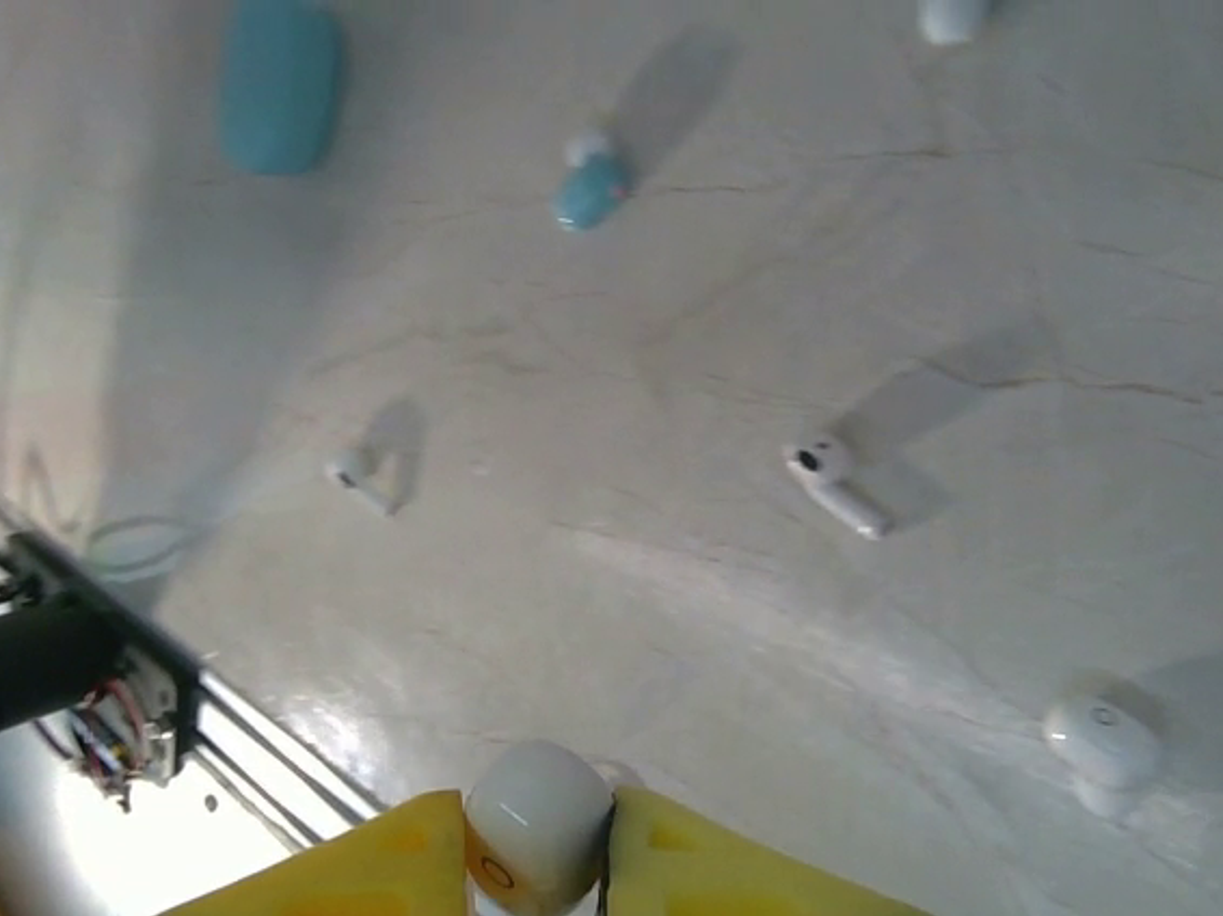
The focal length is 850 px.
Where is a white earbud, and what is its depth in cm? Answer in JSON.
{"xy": [539, 832], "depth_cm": 7.8}
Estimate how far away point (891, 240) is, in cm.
19.7
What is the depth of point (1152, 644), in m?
0.181
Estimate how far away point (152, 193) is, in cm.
38.0
